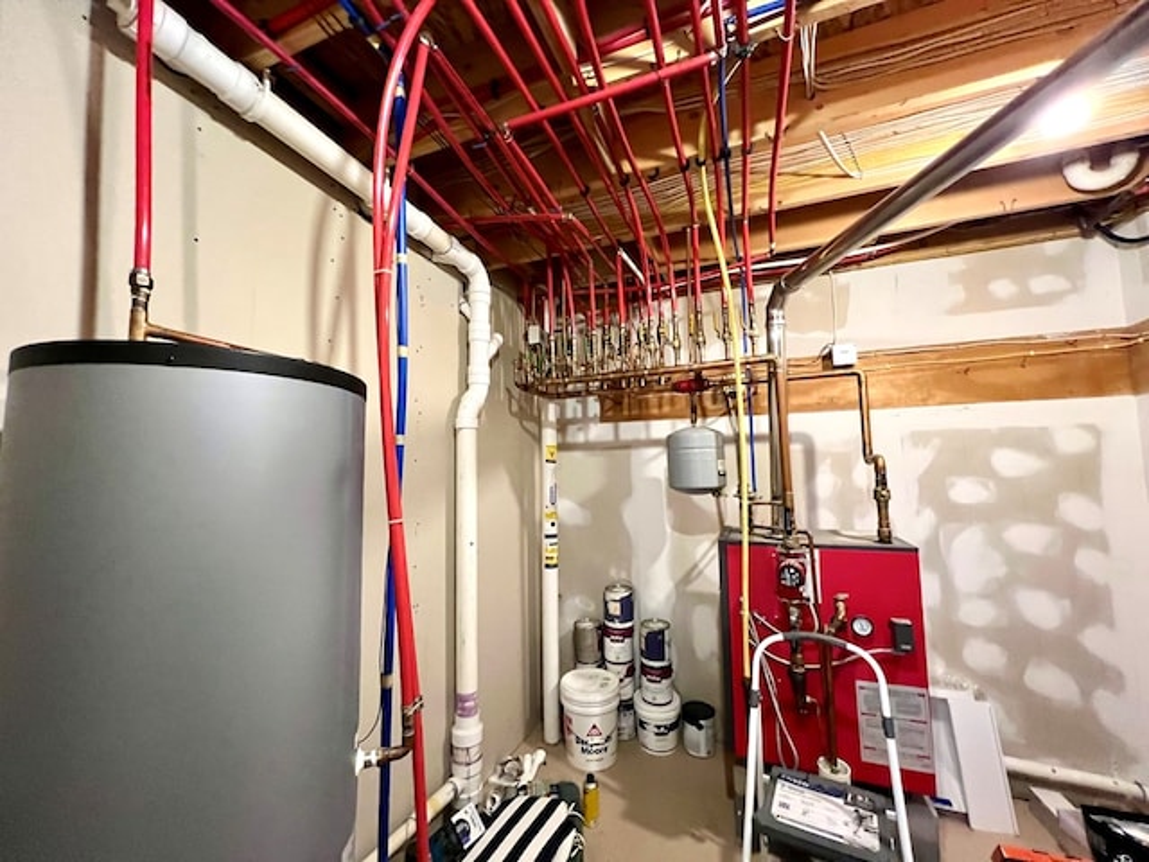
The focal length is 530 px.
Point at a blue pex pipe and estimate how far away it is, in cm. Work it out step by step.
Position in the image: (401, 460)
Opposite edges: (385, 843), (401, 78)
Apparent size = √((401 − 385)² + (843 − 78)²) = 765 px
Physical size ≈ 198.6 cm
Distance from the camera = focal length × physical size / apparent size = 530 × 198.6 / 765 = 137.6 cm
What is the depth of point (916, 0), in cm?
138.9
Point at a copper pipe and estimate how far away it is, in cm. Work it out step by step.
Position in the image: (650, 374)
Opposite edges: (521, 387), (772, 363)
Apparent size = √((772 − 521)² + (387 − 363)²) = 252 px
Physical size ≈ 109.8 cm
Distance from the camera = focal length × physical size / apparent size = 530 × 109.8 / 252 = 230.9 cm
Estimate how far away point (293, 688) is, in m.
0.870
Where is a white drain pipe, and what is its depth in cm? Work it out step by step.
Position in the image: (550, 573)
Opposite edges: (550, 401), (550, 742)
Apparent size = 742 − 401 = 341 px
Physical size ≈ 153.3 cm
Distance from the camera = focal length × physical size / apparent size = 530 × 153.3 / 341 = 238.3 cm
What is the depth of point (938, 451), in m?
2.151
